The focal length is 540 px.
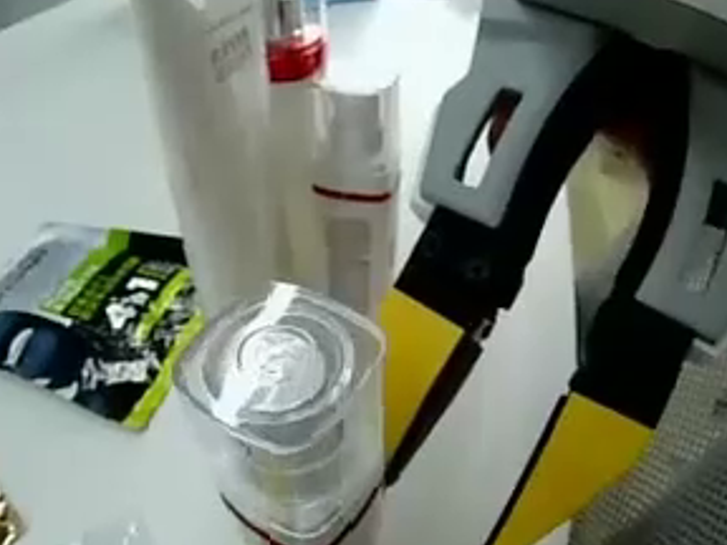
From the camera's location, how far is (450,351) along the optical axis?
0.115m

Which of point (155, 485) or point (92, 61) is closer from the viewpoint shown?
point (155, 485)

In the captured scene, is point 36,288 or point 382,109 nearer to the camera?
point 382,109

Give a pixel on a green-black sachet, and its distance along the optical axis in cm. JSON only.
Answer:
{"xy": [69, 314], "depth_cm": 24.6}

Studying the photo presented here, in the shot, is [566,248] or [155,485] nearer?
[155,485]

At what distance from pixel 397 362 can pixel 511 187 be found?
0.154ft

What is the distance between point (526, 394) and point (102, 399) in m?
0.185

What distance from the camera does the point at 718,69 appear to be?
94mm

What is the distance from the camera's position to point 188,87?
0.117 m

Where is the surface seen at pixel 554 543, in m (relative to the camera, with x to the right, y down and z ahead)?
(0.071, 0.095, 0.167)

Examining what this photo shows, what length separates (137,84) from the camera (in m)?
0.511

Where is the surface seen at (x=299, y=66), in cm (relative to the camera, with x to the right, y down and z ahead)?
(-2.0, -6.9, 16.9)

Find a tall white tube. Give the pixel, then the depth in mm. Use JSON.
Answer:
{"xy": [195, 74], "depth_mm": 117}

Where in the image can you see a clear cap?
(283,407)

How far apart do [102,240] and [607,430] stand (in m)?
0.289

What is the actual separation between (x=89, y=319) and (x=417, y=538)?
18.9cm

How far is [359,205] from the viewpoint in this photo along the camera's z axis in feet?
0.600

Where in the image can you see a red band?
(362, 198)

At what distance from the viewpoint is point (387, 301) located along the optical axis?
0.122 m

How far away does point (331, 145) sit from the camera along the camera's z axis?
17.3cm

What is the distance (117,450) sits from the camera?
0.630 feet
